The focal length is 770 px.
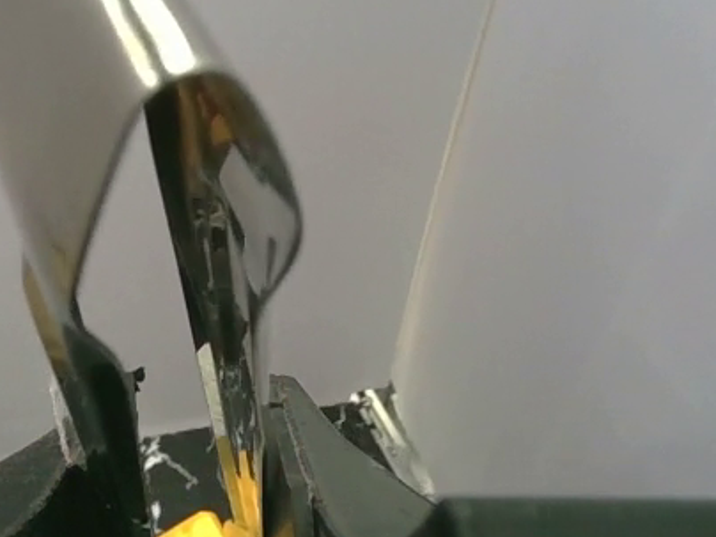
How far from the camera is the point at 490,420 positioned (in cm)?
65.5

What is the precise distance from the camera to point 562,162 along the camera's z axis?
53.9 centimetres

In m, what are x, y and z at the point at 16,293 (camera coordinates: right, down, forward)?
(-0.274, 0.019, 0.584)

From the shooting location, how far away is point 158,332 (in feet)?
2.18

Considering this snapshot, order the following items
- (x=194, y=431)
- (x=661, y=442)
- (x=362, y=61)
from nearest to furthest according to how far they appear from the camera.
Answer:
(x=661, y=442) → (x=362, y=61) → (x=194, y=431)

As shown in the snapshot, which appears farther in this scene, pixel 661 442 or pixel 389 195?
pixel 389 195

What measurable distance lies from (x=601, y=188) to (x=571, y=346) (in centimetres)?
10.9

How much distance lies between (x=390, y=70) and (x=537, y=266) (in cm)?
18.8

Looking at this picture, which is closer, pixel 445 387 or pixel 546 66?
pixel 546 66

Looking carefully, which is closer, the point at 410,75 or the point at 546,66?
the point at 546,66

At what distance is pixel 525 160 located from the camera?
577mm

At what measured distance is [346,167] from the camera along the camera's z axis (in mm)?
651

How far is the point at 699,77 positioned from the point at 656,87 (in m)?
0.03

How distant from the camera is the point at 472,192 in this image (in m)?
0.65

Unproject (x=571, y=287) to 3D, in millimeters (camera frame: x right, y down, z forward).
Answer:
(140, 14, 541)

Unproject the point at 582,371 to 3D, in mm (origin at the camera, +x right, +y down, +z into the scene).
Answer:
(147, 69, 537)

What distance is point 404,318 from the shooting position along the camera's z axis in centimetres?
78.2

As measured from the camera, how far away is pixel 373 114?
631 mm

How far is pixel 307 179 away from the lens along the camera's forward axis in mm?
644

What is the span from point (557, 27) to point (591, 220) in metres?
0.13

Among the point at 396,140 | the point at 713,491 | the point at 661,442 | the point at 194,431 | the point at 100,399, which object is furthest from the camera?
the point at 194,431

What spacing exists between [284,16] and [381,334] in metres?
0.34

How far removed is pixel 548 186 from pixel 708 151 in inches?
5.27
